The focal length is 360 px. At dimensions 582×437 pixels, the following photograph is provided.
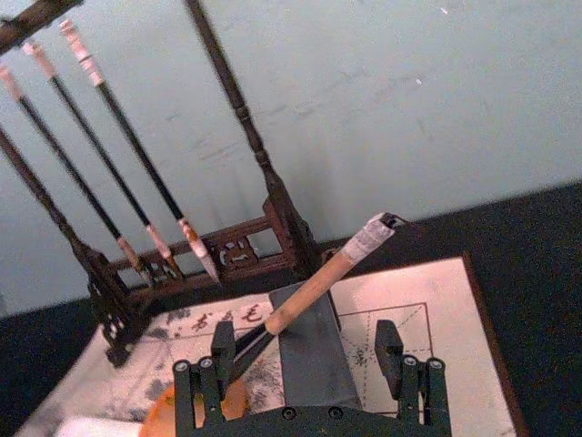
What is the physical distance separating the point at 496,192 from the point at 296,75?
0.259 metres

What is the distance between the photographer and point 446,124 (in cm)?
37.5

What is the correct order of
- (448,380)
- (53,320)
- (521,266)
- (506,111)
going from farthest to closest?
(53,320) → (506,111) → (521,266) → (448,380)

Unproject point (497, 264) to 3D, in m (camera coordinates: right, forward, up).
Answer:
(0.187, 0.319, -0.041)

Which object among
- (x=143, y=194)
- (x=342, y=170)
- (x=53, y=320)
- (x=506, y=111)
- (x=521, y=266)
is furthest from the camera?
(x=53, y=320)

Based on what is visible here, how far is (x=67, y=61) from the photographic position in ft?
1.422

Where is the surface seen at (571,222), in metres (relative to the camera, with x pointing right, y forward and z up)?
(0.260, 0.326, -0.003)

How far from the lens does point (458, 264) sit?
13.15 inches

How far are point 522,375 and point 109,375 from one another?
0.416m

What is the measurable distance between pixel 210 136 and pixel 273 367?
0.913 feet

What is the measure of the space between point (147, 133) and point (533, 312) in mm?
451

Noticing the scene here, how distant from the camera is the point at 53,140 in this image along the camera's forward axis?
13.16 inches

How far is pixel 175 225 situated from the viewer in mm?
530

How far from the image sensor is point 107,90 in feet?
0.979

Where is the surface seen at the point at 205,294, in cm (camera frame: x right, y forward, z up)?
(-11.1, 47.9, -10.1)

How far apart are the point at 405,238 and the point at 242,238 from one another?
7.31 inches

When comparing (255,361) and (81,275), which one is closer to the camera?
(255,361)

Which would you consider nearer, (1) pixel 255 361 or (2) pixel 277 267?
(1) pixel 255 361

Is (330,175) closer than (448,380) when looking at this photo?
No

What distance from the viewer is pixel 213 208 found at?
0.499 metres

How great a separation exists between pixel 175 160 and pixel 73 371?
303 mm

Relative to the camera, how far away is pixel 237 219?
0.499m

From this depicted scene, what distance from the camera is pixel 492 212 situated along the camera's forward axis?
0.384 m
